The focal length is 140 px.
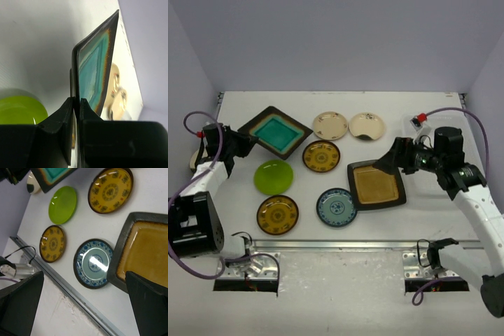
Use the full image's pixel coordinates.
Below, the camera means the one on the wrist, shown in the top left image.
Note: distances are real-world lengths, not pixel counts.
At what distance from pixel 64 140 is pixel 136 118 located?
0.91m

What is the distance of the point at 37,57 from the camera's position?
251 millimetres

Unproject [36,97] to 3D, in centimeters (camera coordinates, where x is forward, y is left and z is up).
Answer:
(26.6, 9.4, -2.6)

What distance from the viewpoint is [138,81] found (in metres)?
0.77

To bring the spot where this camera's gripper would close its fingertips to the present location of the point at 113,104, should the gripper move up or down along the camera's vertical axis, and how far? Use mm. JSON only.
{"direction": "down", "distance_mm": 63}

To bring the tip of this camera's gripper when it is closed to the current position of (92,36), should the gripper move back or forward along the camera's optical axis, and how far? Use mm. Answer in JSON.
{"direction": "forward", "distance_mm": 25}

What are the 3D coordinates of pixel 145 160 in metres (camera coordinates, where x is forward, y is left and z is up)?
(0.029, -0.013, -0.017)

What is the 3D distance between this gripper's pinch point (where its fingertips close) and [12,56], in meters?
0.14

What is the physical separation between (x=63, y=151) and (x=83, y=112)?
3.3cm

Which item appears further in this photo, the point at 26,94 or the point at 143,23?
the point at 143,23

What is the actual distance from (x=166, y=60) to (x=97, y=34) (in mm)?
477

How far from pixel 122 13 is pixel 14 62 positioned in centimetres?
39.8

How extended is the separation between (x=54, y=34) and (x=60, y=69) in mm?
73

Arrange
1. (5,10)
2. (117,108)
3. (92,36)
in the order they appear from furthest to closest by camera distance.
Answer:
1. (117,108)
2. (5,10)
3. (92,36)

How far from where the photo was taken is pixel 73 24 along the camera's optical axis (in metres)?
0.30

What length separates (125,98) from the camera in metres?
0.64

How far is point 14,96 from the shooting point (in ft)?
0.71

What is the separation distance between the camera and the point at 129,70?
0.61m

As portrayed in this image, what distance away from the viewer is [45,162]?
4.9 centimetres

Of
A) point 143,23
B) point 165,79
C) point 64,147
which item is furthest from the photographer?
point 165,79

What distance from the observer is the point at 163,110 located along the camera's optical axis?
906mm

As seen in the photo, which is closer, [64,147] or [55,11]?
[64,147]

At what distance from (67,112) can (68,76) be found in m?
0.23

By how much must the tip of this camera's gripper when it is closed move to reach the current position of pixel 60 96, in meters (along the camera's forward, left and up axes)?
(0.168, 0.047, -0.012)

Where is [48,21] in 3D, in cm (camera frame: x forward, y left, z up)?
(25.3, 6.6, 11.6)

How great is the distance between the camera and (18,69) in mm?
228

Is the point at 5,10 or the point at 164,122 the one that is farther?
the point at 164,122
